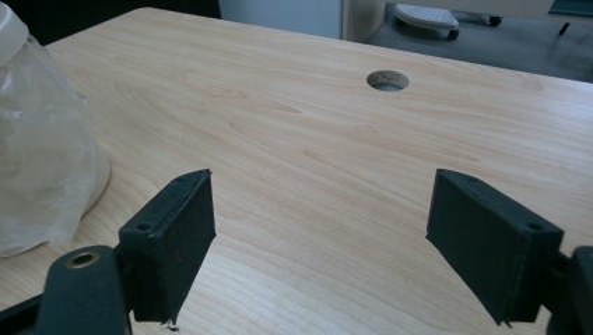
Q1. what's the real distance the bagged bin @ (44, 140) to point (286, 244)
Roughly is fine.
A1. Straight line: 174 millimetres.

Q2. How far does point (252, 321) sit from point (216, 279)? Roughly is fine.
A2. They're about 38 millimetres apart.

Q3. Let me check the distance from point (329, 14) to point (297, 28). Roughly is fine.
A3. Around 213 millimetres.

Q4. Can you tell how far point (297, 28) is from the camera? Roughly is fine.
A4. About 1630 millimetres.

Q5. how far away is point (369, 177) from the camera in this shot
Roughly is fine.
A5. It's roughly 252 millimetres from the lens.

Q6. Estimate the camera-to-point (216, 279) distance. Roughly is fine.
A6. I'd estimate 201 millimetres.

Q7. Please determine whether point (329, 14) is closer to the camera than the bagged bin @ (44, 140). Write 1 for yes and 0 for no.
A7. 0

